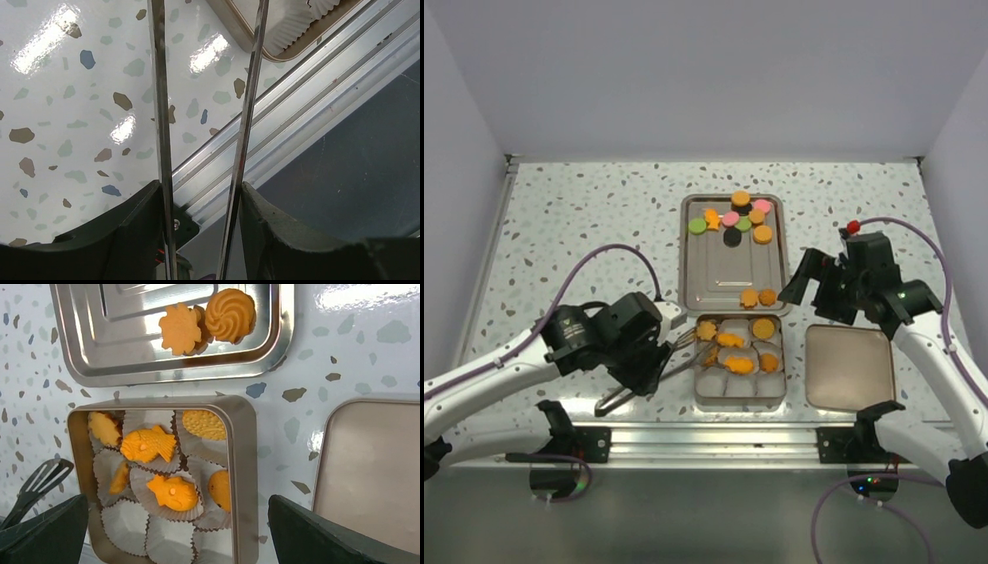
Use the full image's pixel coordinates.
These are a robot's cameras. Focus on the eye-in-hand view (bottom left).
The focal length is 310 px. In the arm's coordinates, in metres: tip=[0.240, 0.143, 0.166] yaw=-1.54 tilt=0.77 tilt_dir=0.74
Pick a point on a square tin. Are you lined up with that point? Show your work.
Square tin: at (244, 506)
Where the gripper would land, going straight down: (274, 438)
Offset right in the picture ≈ -0.011 m
Offset up in the picture ≈ -0.058 m
Picture right, in the arm's axes = (cos(yaw), sin(yaw)) = (cos(-1.54), sin(-1.54)) = (0.031, -1.000)
Picture up, in the arm's axes = (-sin(yaw), cos(yaw)) = (1.000, 0.031)
Move = offset right × picture right + offset up × picture up = -0.011 × (0.031, -1.000) + (-0.058) × (1.000, 0.031) = (-0.058, 0.009) m
Goal = tip + move = (0.240, 0.143) + (-0.058, 0.009) = (0.182, 0.152) m
Distance to move = √((-0.058)² + 0.009²) = 0.059 m
Lined up (within 0.02 m)? 0.059 ≥ 0.02, so no
